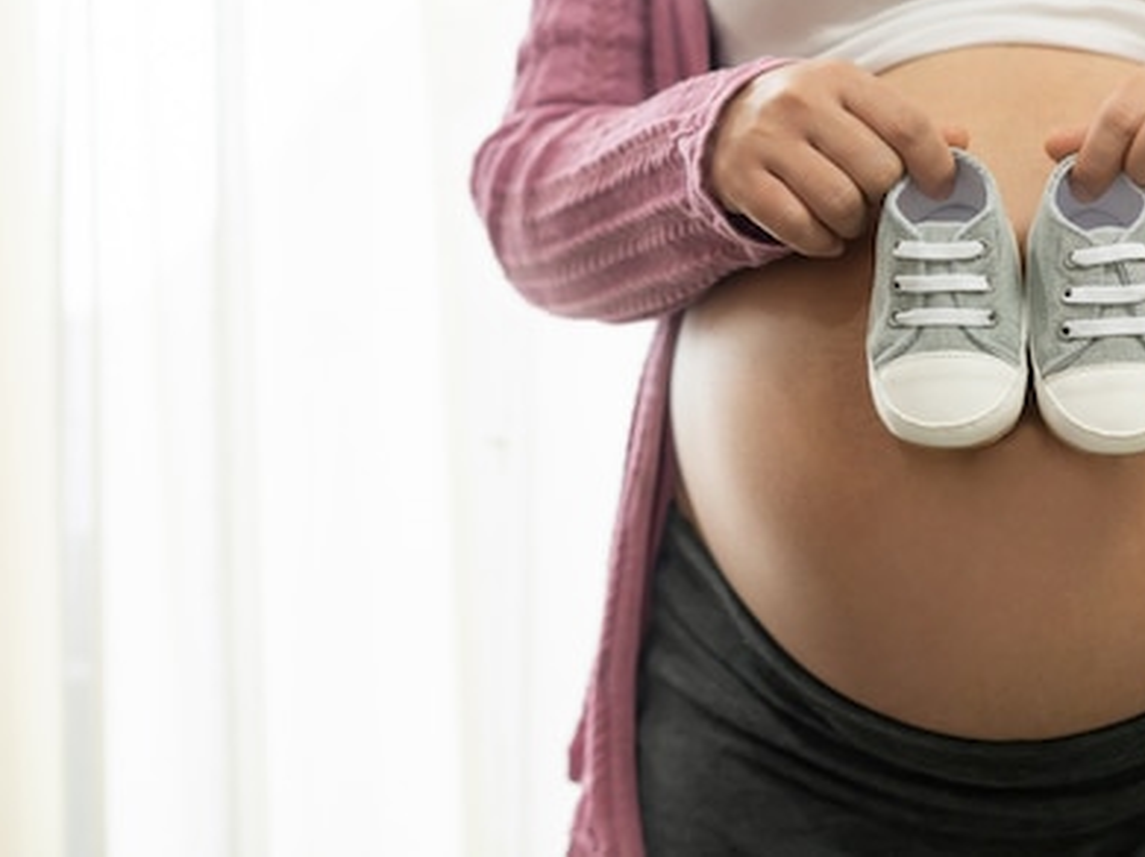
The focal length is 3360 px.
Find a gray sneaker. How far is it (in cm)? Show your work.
Position in the image: (946, 315)
Edge pixels: (946, 447), (958, 154)
Size in the image = √((958 − 946)² + (447 − 154)²) = 293 px
True size ≈ 11.1 cm
Depth = focal length × true size ÷ size in the image = 3360 × 11.1 ÷ 293 = 127.3 cm
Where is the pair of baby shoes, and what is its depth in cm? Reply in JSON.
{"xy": [1026, 318], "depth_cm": 129.8}
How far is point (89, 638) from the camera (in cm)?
196.8
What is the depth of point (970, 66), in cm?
140.7
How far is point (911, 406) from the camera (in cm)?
126.9
